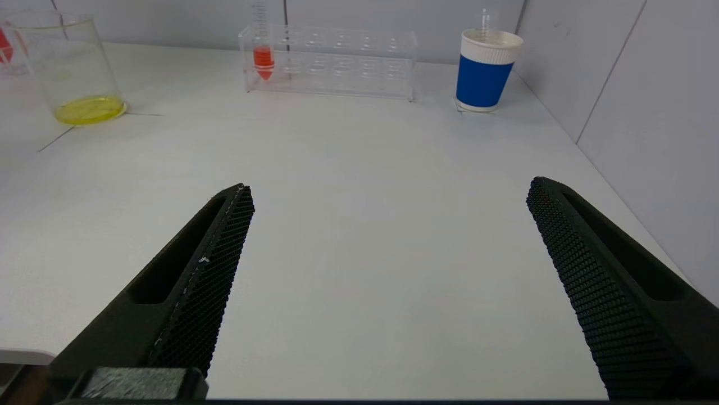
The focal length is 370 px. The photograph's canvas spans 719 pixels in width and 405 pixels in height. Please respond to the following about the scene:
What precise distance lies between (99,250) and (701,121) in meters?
0.476

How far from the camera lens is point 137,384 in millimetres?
60

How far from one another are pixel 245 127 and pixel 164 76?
0.701 feet

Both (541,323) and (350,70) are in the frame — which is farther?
(350,70)

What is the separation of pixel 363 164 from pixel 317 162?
0.159 ft

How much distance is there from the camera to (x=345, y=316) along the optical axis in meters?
0.243

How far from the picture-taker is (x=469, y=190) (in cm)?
36.0

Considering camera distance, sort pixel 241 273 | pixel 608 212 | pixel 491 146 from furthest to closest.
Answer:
pixel 491 146
pixel 608 212
pixel 241 273

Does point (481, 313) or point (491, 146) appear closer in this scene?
point (481, 313)

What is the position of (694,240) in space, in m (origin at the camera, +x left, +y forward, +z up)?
(-0.262, 0.286, -0.026)

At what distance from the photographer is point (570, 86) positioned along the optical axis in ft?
1.527

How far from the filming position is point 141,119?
437 mm

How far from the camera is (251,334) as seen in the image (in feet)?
0.751

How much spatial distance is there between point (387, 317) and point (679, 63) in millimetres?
324

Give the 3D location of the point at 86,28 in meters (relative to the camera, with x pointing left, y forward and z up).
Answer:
(0.289, 0.381, 0.187)

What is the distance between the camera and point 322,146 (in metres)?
0.409

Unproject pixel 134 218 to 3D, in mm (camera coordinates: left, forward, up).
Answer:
(191, 305, -9)

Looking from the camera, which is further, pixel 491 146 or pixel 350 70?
pixel 350 70

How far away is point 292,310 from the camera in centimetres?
24.4

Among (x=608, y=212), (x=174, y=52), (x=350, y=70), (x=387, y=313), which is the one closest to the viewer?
(x=387, y=313)

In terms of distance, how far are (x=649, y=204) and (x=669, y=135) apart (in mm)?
62

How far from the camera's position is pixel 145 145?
0.393m

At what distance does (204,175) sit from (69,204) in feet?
0.367
